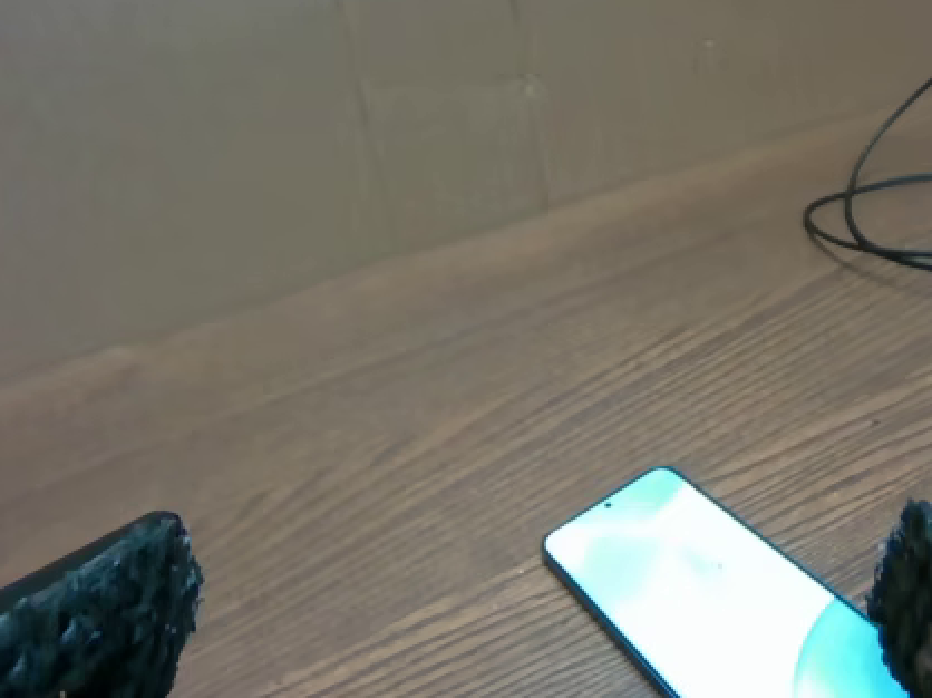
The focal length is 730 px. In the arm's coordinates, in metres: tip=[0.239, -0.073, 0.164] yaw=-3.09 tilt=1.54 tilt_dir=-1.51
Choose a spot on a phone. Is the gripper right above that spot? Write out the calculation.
Phone: at (730, 623)
Going straight down, the gripper lands: below the picture
Gap right in the picture ~ 0.047 m
Gap up in the picture ~ 0.112 m
Picture right, in the arm's axes = (cos(yaw), sin(yaw)) = (cos(-3.09), sin(-3.09)) = (-0.999, -0.052)
Picture up, in the arm's axes = (-sin(yaw), cos(yaw)) = (0.052, -0.999)
Move = gap right * picture right + gap up * picture up = 0.047 * (-0.999, -0.052) + 0.112 * (0.052, -0.999) = (-0.041, -0.114) m
Target = tip + move = (0.239, -0.073) + (-0.041, -0.114) = (0.198, -0.187) m
Length of the move = sqrt((-0.041)**2 + (-0.114)**2) = 0.121 m
Lined up (within 0.02 m)? 0.121 >= 0.02, so no
